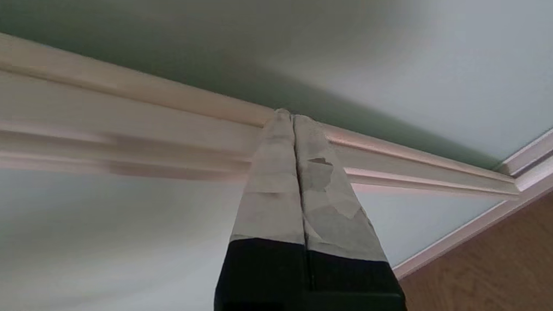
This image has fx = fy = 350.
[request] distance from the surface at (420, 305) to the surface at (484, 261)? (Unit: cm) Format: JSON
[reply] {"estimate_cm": 13.2}
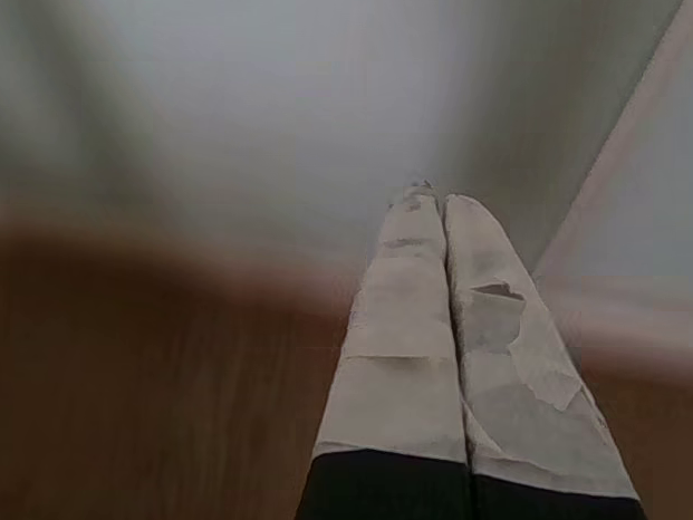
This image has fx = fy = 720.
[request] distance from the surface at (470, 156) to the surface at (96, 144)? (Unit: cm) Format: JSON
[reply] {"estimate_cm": 33.4}
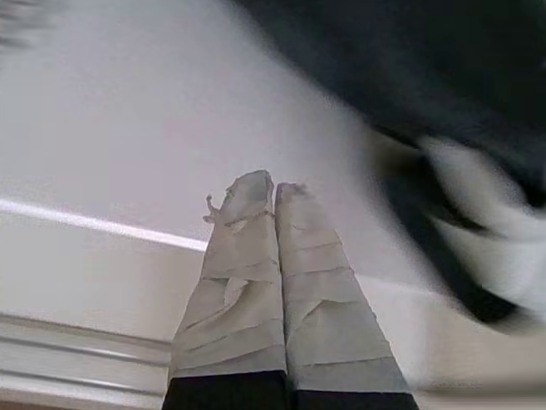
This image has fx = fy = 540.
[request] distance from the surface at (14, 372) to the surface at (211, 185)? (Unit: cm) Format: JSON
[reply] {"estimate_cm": 42.8}
